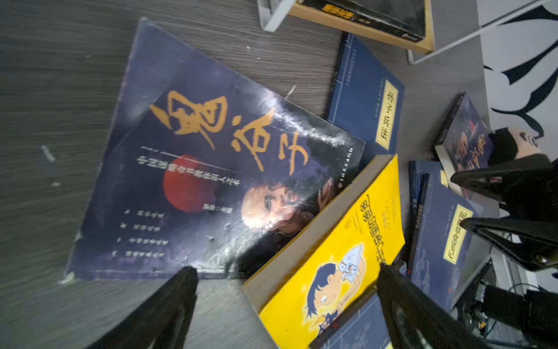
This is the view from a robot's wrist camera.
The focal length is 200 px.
Measured from the camera, the purple old-man book at pixel (211, 169) is 146 millimetres away.
Measured point to point, the point at (332, 195) and the purple old-man book at pixel (211, 169) are 124 millimetres apart.
The camera is separated from the point at (340, 44) by 250 millimetres.
The camera is separated from the point at (266, 317) by 136 millimetres.
In this image, the depth of the point at (329, 295) is roughly 186 millimetres.
